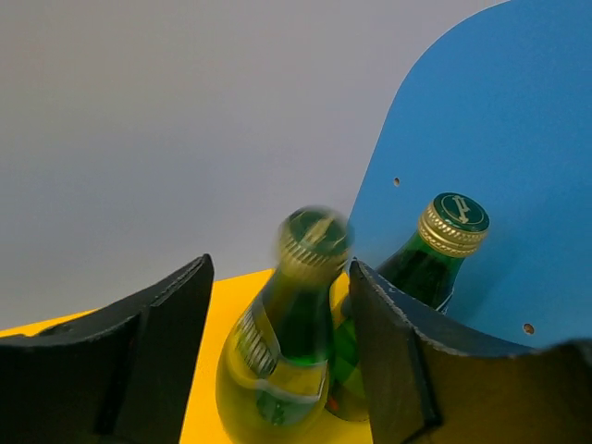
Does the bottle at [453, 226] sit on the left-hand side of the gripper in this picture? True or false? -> false
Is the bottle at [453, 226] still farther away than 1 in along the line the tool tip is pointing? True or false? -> false
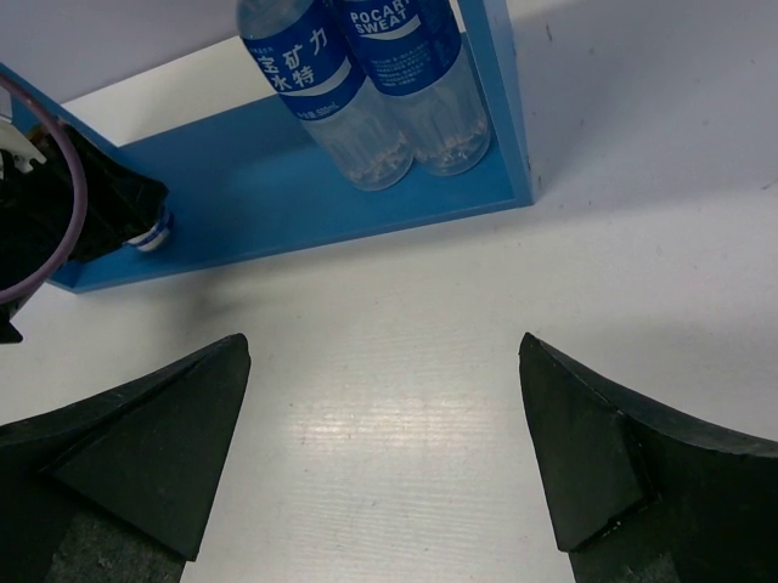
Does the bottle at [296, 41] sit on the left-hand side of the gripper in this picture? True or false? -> true
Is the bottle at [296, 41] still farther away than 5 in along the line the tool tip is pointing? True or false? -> true
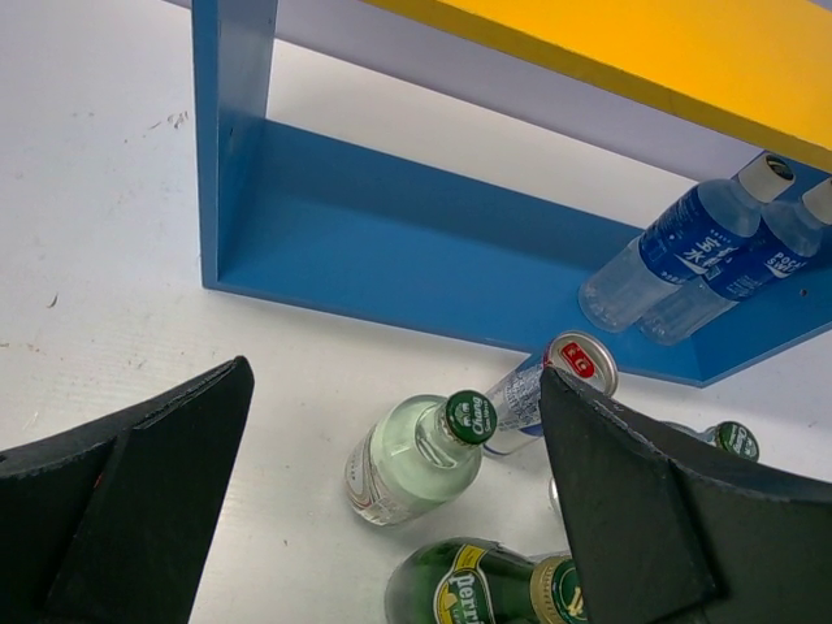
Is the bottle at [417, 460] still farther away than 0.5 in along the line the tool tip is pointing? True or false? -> true
